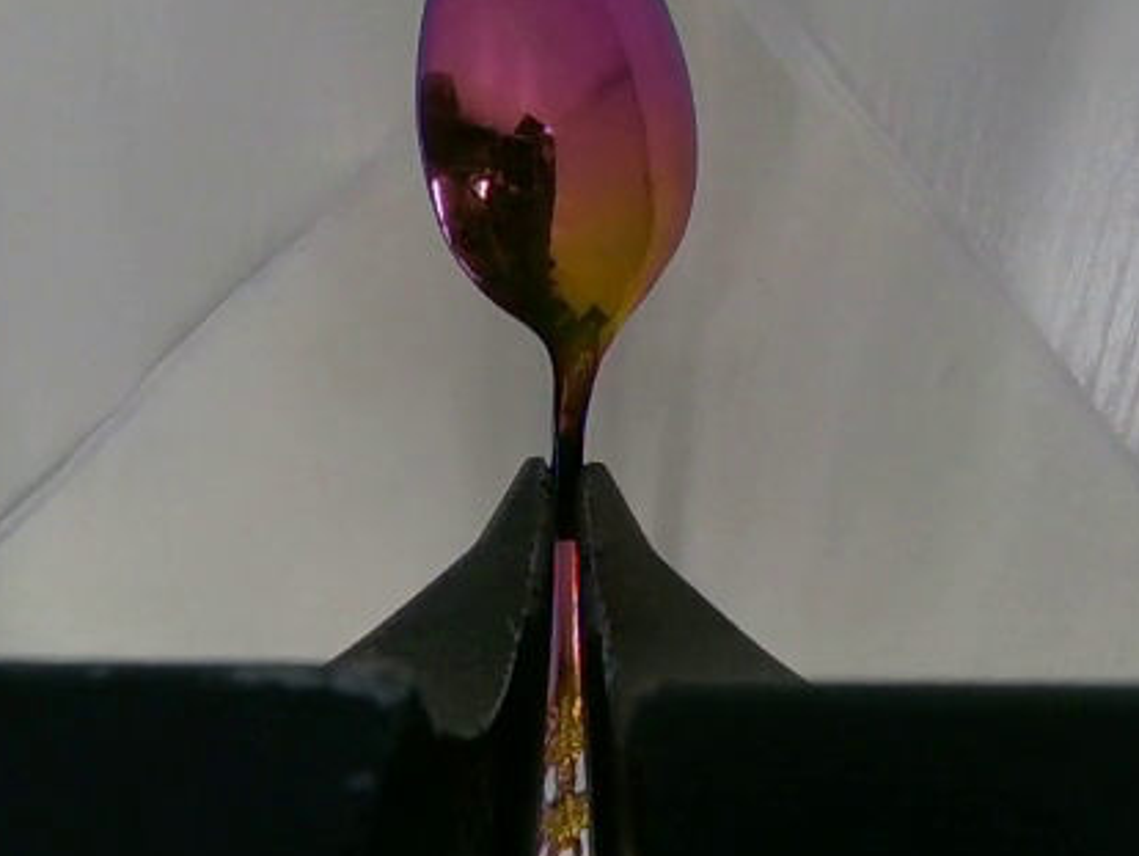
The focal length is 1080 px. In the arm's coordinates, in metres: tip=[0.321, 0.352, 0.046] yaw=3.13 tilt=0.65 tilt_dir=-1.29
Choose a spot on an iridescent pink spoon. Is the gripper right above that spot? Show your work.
Iridescent pink spoon: pixel (554, 83)
Where the gripper would land: (598, 443)
Offset right in the picture ≈ 0.000 m
Offset up in the picture ≈ 0.055 m
Picture right, in the arm's axes = (cos(yaw), sin(yaw)) = (cos(3.13), sin(3.13)) = (-1.000, 0.012)
Picture up, in the arm's axes = (-sin(yaw), cos(yaw)) = (-0.012, -1.000)
Move = offset right · picture right + offset up · picture up = 0.000 · (-1.000, 0.012) + 0.055 · (-0.012, -1.000) = (-0.001, -0.055) m
Goal = tip + move = (0.321, 0.352) + (-0.001, -0.055) = (0.320, 0.297) m
Length of the move = √((-0.001)² + (-0.055)²) = 0.055 m
Lined up (within 0.02 m)? 0.055 ≥ 0.02, so no
